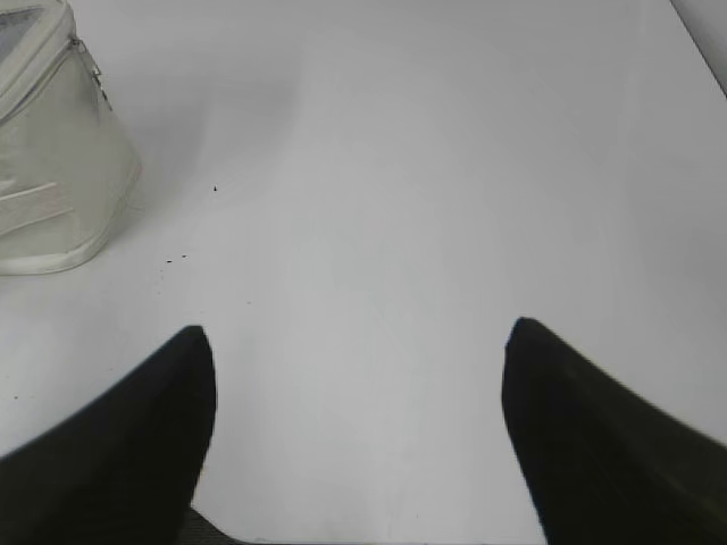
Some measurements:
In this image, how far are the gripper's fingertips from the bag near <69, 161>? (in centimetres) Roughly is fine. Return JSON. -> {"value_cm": 35}
